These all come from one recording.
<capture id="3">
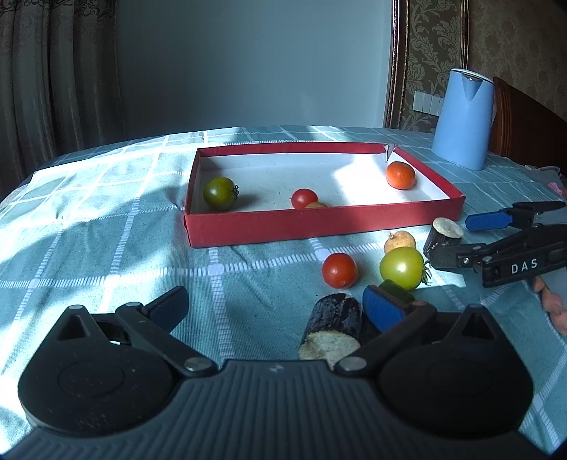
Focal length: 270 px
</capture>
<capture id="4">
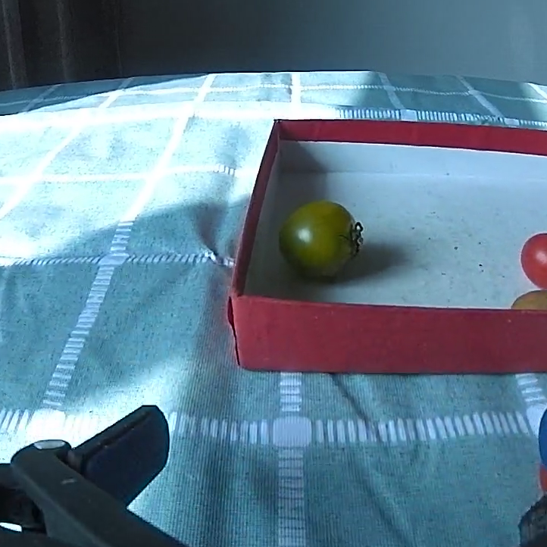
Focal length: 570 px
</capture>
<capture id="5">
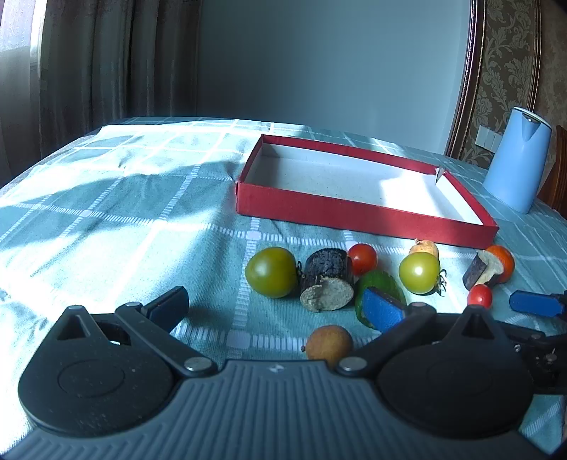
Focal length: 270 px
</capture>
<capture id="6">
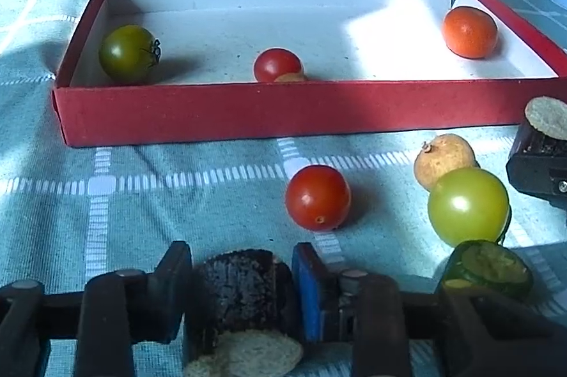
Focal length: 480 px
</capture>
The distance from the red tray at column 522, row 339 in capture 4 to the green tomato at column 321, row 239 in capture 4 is 9.3 centimetres.
